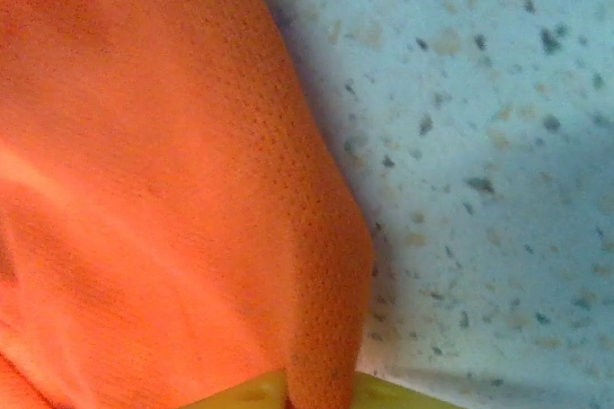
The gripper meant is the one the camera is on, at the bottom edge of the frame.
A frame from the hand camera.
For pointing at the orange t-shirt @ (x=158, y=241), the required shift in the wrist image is up.
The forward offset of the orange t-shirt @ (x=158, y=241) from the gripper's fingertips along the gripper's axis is 0.02 meters.
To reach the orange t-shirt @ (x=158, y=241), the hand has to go left.
